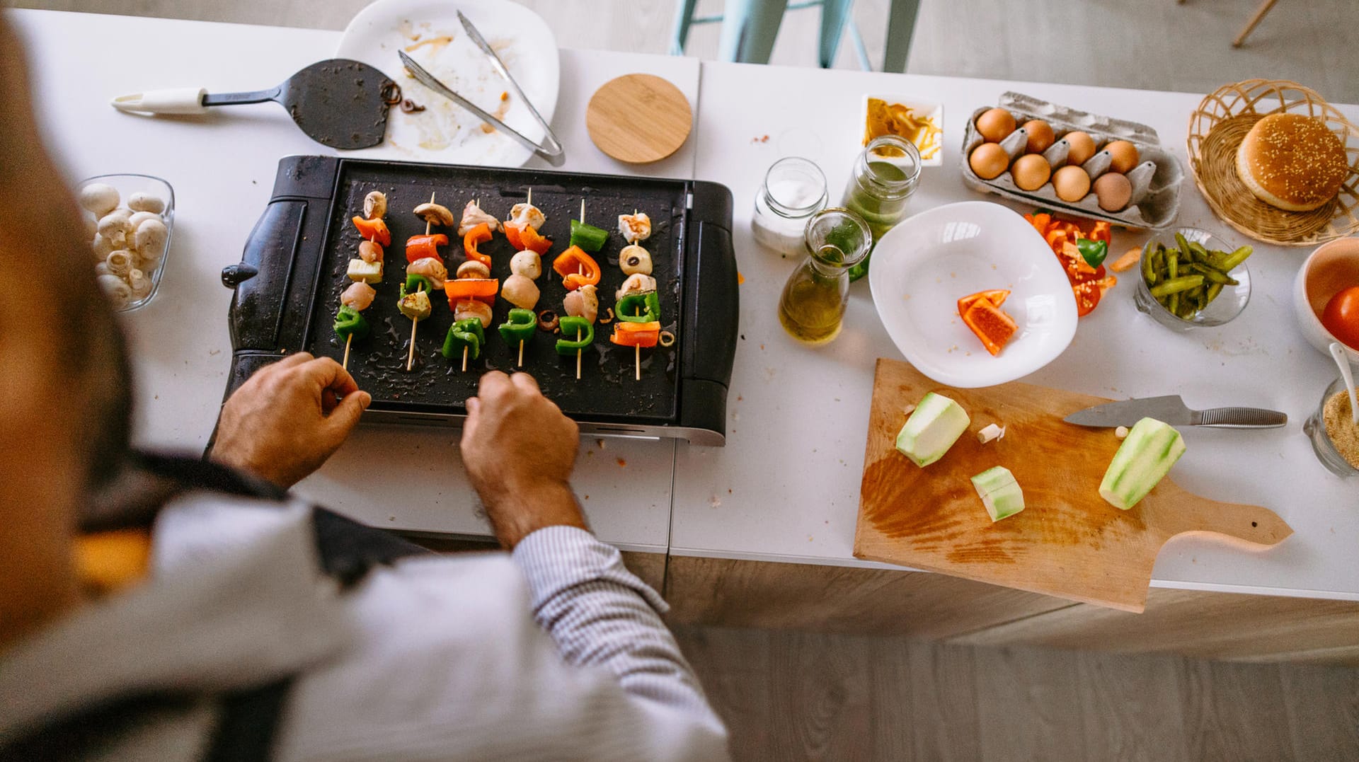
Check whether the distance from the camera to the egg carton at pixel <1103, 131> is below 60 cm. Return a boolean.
false
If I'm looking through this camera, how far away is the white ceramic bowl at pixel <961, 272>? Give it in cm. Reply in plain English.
The white ceramic bowl at pixel <961, 272> is at a depth of 88.2 cm.
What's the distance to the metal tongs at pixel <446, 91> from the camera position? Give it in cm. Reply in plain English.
The camera sees the metal tongs at pixel <446, 91> at a depth of 88.7 cm.
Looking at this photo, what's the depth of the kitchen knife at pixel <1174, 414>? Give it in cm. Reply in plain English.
The estimated depth of the kitchen knife at pixel <1174, 414> from the camera is 81.6 cm.
